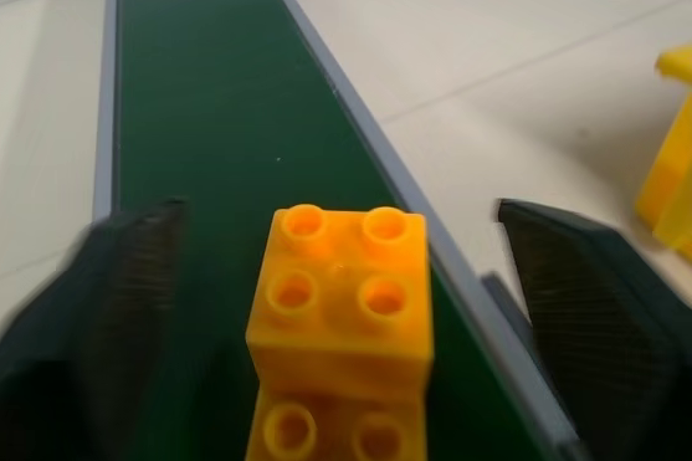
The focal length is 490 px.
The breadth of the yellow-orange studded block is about 30 millimetres.
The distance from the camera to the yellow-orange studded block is 85 millimetres.
